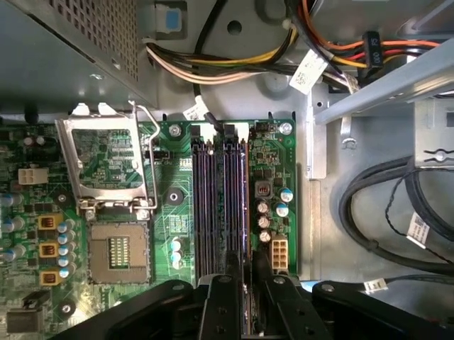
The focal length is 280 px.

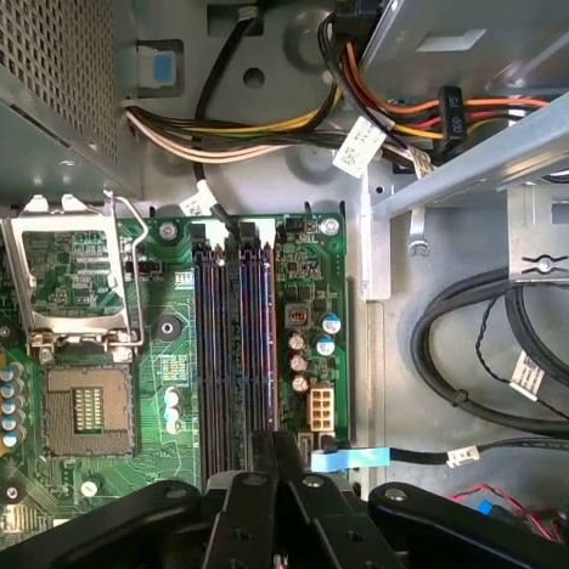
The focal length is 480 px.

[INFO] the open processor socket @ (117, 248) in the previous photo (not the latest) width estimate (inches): 1.6
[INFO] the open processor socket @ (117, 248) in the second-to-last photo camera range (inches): 7.3
